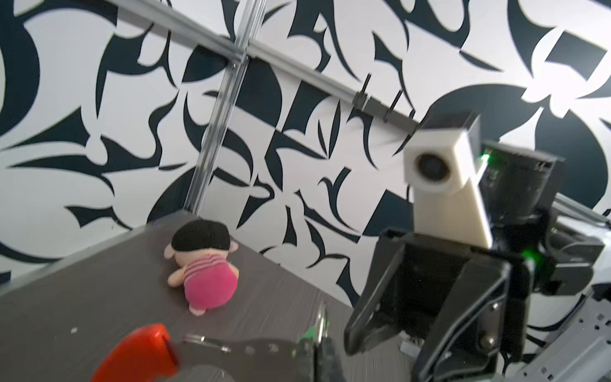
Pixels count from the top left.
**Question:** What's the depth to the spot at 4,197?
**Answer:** 38.7 cm

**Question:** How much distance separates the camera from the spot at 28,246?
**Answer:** 44.1 cm

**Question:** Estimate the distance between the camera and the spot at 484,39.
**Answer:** 60.0 cm

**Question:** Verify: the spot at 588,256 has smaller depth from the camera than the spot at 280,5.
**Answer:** Yep

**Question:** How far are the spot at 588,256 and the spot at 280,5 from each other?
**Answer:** 72.4 cm

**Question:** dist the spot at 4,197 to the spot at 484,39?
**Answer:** 88.5 cm

